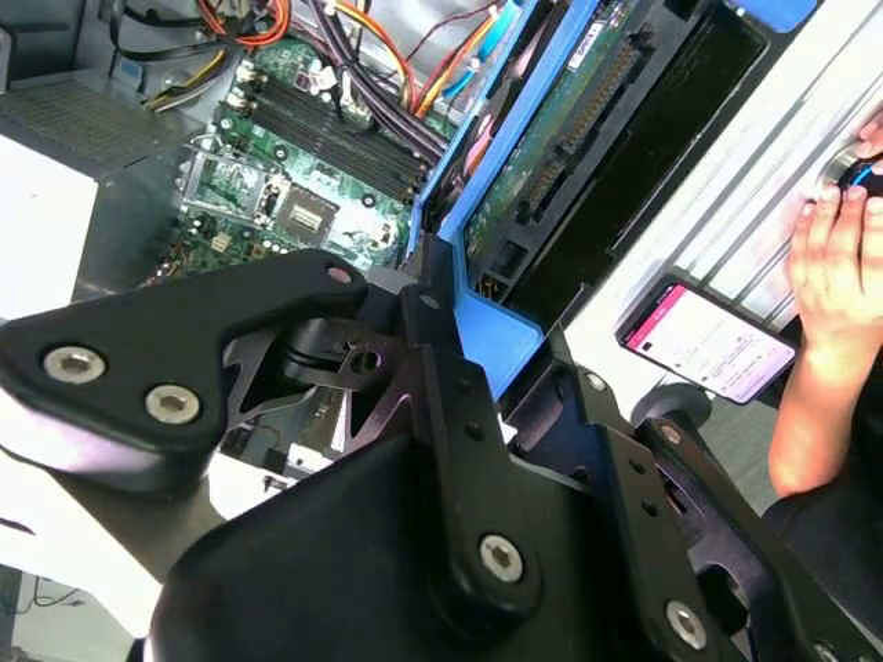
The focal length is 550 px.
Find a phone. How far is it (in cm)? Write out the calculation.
Location: (682, 330)
Edges: (686, 378), (726, 309)
Apparent size = sqrt((726 - 686)^2 + (378 - 309)^2) = 80 px
True size ≈ 7.6 cm
Distance from the camera = focal length * true size / apparent size = 550 * 7.6 / 80 = 52.2 cm
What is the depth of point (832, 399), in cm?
52.3
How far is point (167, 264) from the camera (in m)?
0.459
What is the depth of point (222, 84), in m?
0.397
